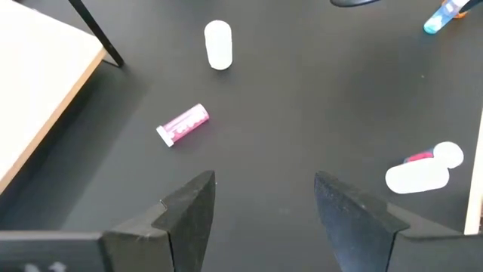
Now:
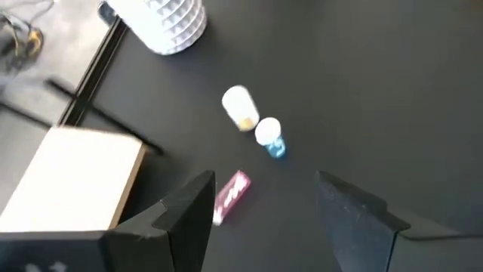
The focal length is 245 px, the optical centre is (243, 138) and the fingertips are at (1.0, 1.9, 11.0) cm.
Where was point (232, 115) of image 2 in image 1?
[209, 47]
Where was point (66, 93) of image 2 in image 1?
out of view
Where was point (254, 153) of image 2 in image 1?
[219, 91]
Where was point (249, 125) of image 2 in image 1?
[221, 65]
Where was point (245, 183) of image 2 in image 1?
[203, 116]
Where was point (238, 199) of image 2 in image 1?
[193, 128]
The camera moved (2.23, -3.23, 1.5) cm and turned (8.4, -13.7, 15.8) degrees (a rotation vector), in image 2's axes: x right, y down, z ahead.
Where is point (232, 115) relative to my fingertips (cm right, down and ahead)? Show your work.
In image 1: (209, 47)
Lens distortion: small
With the camera's turn undone = (209, 47) rotated by (-8.4, 13.7, -15.8) degrees = (250, 91)
Shift in y = 91 - 115 = -24 px
Pixels from centre = 91 - 138 = -47 px
Depth = (focal length * move down - pixels from centre * move ahead) / shift = (245 * (-3.23) - (-47) * 1.5) / (-24) = (-791.35 - (-70.5)) / (-24) = -720.85 / (-24) = 30.0 cm
Right of the camera = (x - centre x) * depth / focal length = (232 - 243) * 30.0 / 245 = -1.3 cm
Down from the camera = (y - centre y) * depth / focal length = (115 - 138) * 30.0 / 245 = -2.8 cm
Offset = (right, down, depth) - fingertips = (-1.3, -2.8, 30.0) - (1.0, 1.9, 11.0) = (-2.3, -4.7, 19.0) cm
Between the fingers? no
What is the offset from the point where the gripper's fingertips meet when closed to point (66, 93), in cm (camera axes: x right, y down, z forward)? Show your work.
In image 1: out of view, so can't triangulate
Depth ~ 22.6 cm
Right of the camera ~ -16.5 cm
Down from the camera ~ -4.2 cm
Offset = (right, down, depth) - fingertips = (-16.5, -4.2, 22.6) - (1.0, 1.9, 11.0) = (-17.5, -6.1, 11.6) cm
Between the fingers? no
